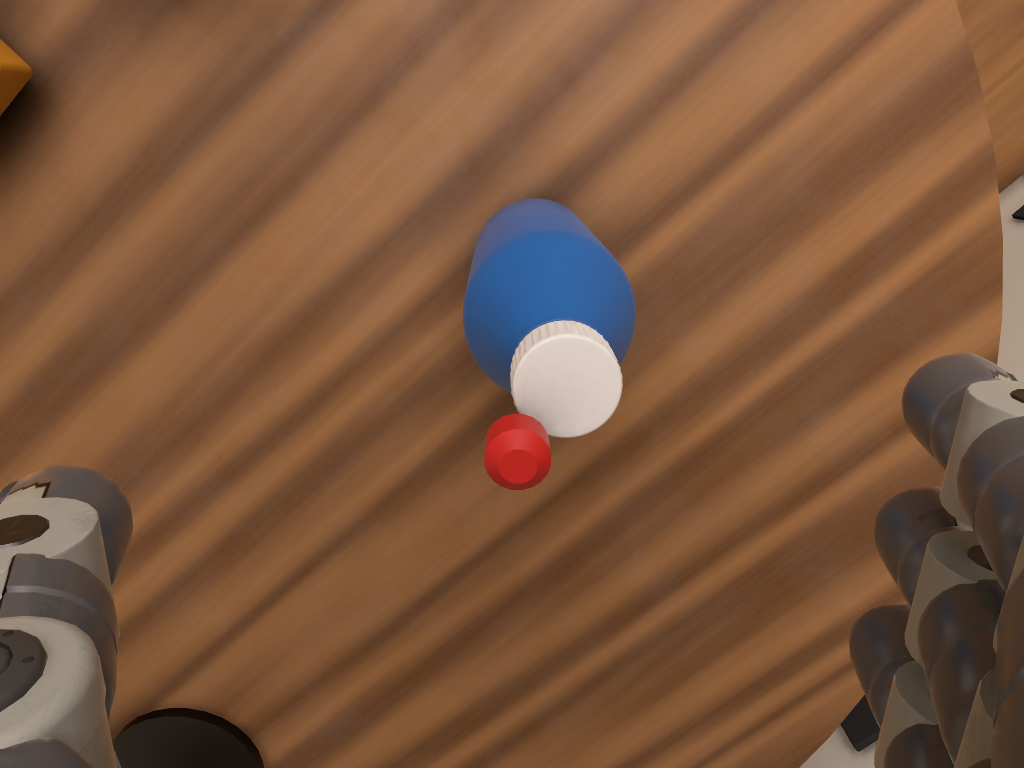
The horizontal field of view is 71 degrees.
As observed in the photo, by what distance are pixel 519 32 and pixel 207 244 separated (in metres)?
0.21

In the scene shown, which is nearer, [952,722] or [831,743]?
[952,722]

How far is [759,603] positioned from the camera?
19.45 inches

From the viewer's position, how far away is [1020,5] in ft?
3.48

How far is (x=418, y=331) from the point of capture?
1.400 feet

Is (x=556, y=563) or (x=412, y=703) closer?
(x=556, y=563)

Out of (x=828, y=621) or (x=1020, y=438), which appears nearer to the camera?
(x=1020, y=438)

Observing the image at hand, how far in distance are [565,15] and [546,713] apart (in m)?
0.45

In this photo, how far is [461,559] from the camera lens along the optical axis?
1.571 ft

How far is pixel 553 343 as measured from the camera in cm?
20.2

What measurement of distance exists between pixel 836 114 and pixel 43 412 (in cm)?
49.1

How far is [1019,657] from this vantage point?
0.07 meters

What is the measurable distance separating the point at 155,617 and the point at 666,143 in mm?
446

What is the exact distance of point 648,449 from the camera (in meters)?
0.45

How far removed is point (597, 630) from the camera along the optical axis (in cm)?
49.9

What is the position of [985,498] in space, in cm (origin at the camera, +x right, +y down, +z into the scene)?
(6.8, 1.6, 10.4)

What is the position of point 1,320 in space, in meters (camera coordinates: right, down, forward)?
(-0.297, -0.037, 0.421)

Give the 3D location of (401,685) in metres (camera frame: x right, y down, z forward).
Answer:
(-0.078, 0.213, 0.512)

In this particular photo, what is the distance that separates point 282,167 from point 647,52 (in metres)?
0.20

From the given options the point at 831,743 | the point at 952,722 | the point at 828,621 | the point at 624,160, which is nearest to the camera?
the point at 952,722

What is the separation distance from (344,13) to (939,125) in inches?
12.70

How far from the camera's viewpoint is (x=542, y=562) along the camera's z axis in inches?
18.92

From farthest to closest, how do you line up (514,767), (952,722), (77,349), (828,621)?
1. (514,767)
2. (828,621)
3. (77,349)
4. (952,722)
